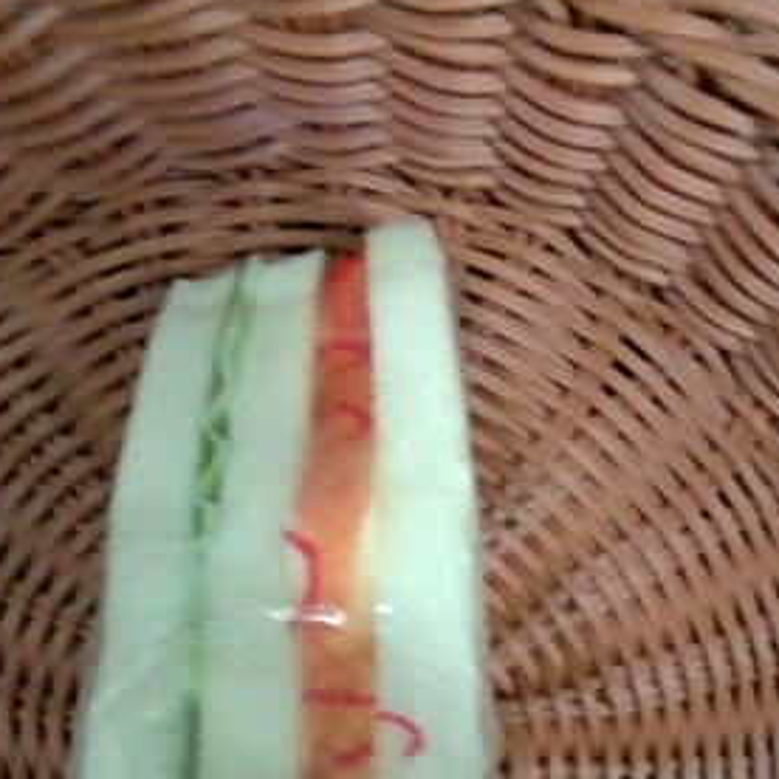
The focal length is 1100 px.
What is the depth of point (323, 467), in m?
0.145
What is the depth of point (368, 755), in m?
0.129
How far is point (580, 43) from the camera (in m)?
0.156
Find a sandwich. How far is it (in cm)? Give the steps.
Position in the image: (297, 757)
Edge pixels: (83, 714), (492, 714)
Span in the image = 492 − 83 = 409 px
True span ≈ 4.9 cm
Distance from the camera = focal length × true span / span in the image = 1100 × 4.9 / 409 = 13.2 cm
